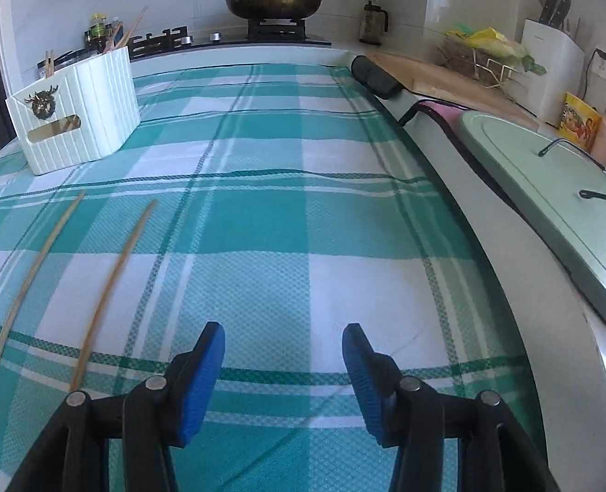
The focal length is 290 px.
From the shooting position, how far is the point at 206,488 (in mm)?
81

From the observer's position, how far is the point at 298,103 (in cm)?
38.5

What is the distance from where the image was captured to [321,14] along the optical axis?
88.6 cm

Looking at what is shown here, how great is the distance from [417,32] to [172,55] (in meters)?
0.680

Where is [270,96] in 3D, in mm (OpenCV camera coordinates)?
(-48, -241, 409)

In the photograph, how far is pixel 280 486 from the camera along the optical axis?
8.6 cm

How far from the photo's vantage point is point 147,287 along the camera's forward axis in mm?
152

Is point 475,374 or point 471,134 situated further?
point 471,134

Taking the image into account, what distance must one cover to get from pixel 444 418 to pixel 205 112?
412 millimetres

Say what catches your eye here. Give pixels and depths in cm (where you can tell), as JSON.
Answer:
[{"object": "pale green lid", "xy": [564, 211]}, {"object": "lidded pan", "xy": [273, 3]}, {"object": "knife block", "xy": [553, 63]}, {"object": "cutting board", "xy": [439, 72]}, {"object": "holder", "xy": [75, 118], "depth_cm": 21.6}]

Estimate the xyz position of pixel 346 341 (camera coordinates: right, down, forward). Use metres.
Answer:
(0.018, 0.039, 0.111)

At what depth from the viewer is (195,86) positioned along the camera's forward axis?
0.459 m

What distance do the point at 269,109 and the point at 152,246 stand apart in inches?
10.63

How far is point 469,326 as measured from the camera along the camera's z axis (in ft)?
0.467

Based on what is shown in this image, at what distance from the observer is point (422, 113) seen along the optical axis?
245mm

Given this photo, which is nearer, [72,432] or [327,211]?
[72,432]

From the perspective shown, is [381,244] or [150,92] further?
[150,92]

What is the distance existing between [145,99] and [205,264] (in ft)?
1.487
